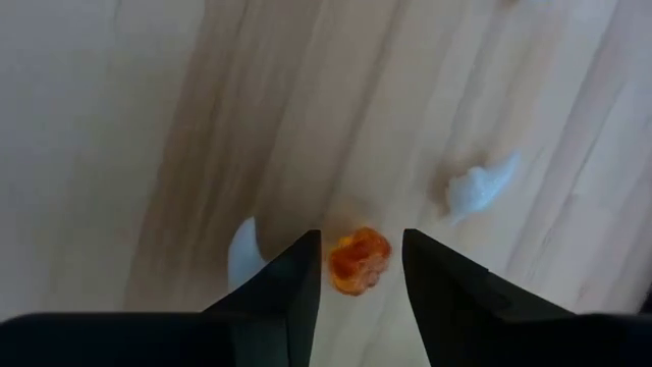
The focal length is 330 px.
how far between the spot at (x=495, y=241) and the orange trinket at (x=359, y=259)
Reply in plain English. Around 7.6cm.
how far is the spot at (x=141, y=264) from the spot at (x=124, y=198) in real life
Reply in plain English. Somewhere around 2.1cm.
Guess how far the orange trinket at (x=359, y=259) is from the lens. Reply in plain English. It's about 10.6cm away.
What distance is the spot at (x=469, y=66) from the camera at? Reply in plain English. About 11.8cm.
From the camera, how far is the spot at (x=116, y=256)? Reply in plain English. It's roughly 9.4cm from the lens.
